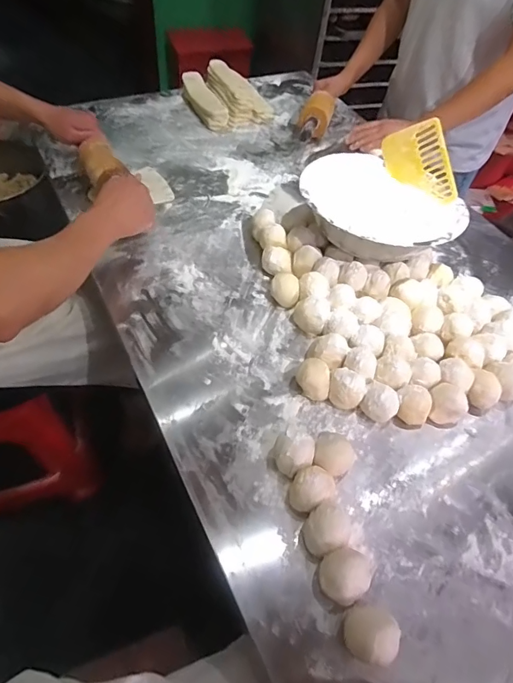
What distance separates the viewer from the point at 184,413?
60.1 centimetres

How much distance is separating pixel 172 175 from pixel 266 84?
20.90 inches

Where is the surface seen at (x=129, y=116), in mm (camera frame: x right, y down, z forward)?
(-309, -547, 1053)

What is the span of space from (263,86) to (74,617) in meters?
1.546

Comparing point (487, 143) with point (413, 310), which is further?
point (487, 143)

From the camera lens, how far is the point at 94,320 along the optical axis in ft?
2.946

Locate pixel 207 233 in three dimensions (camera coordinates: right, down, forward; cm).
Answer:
(-9.4, -20.9, 83.5)

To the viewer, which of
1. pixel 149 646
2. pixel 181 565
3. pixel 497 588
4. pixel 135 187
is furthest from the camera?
pixel 181 565

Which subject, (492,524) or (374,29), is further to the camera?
(374,29)

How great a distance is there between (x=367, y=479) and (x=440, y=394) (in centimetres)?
16.3

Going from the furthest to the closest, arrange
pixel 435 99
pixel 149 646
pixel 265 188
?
1. pixel 435 99
2. pixel 265 188
3. pixel 149 646

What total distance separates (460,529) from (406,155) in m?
0.631

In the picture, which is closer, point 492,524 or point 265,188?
point 492,524

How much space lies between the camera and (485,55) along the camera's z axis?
0.912 meters

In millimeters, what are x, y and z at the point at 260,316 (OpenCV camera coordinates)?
(6, -42, 723)

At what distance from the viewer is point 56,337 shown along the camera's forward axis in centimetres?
85.6

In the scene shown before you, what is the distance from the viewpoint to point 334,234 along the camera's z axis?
743mm

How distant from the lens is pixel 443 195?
0.773 metres

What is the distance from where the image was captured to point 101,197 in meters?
0.694

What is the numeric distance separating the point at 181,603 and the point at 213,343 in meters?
0.814

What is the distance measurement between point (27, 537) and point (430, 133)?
54.79 inches

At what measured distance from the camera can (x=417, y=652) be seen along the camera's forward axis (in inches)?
18.35

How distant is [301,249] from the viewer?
2.472ft
